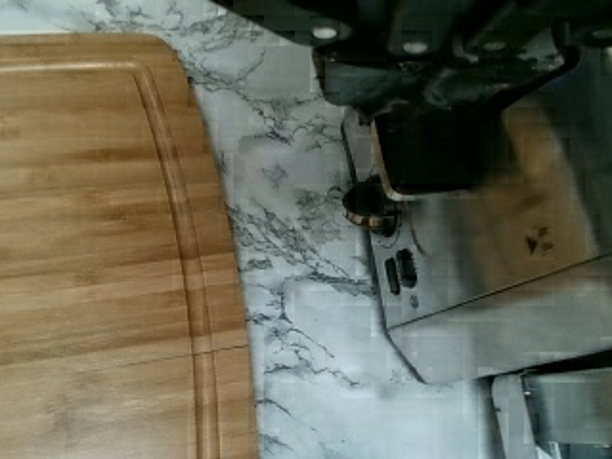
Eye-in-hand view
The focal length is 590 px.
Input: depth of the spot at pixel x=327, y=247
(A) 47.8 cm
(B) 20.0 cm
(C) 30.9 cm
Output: (C) 30.9 cm
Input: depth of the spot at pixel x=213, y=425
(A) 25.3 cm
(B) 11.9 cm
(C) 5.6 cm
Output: (A) 25.3 cm
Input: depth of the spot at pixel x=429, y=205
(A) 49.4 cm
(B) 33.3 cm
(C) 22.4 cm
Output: (C) 22.4 cm
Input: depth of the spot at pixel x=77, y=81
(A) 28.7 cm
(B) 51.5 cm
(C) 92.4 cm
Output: (A) 28.7 cm
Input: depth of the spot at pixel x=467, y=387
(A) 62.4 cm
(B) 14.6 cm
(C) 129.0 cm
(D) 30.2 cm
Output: (D) 30.2 cm
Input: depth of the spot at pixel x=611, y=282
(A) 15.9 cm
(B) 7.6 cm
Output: (A) 15.9 cm
